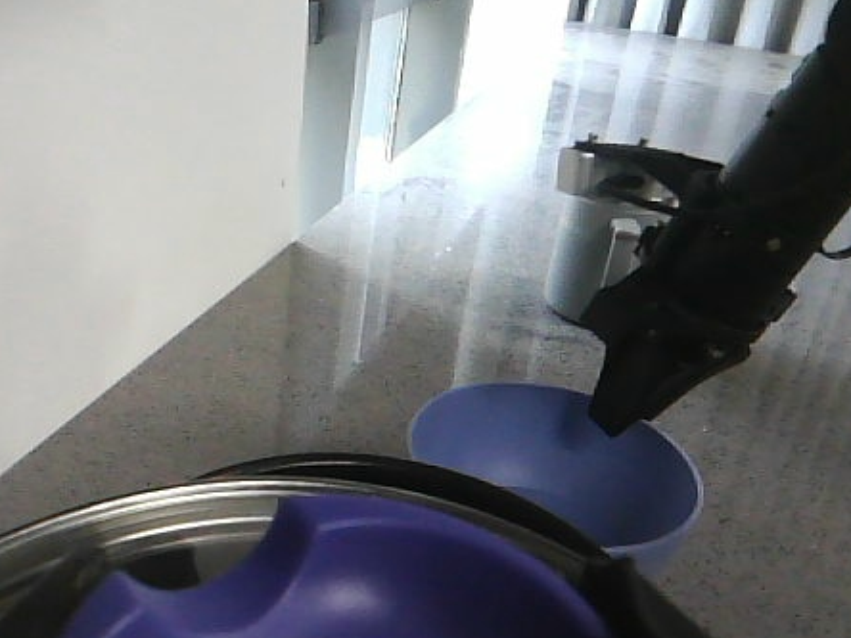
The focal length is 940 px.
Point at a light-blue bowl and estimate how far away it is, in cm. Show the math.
Position in the image: (629, 487)
Edge pixels: (440, 395), (694, 521)
Span in pixels = sqrt((694 - 440)^2 + (521 - 395)^2) = 284 px
Actual span ≈ 14.7 cm
Distance from the camera = focal length * actual span / span in pixels = 940 * 14.7 / 284 = 48.7 cm
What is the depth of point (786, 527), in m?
0.56
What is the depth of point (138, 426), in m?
0.57
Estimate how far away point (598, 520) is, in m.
0.52
